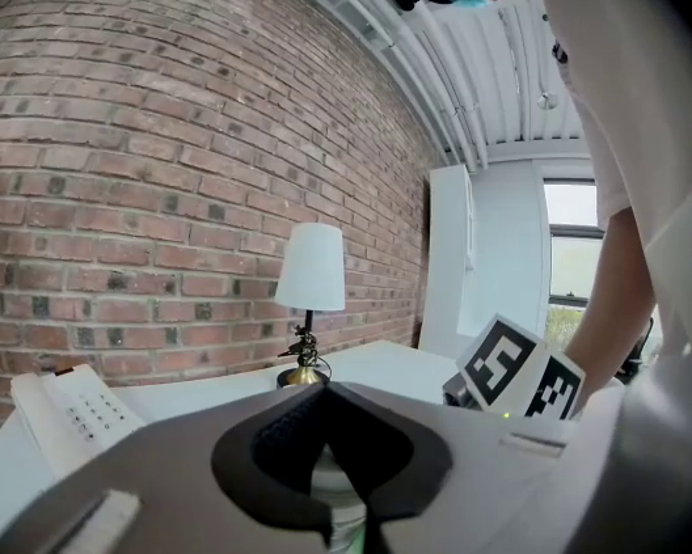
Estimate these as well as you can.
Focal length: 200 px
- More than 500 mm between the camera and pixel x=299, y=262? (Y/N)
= N
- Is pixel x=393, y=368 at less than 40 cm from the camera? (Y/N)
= N
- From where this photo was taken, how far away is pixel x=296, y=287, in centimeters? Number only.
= 37.4
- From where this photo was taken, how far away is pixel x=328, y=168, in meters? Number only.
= 0.681
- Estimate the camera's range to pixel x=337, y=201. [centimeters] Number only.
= 72.5
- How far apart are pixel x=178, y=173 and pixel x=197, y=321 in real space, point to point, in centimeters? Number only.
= 34.2
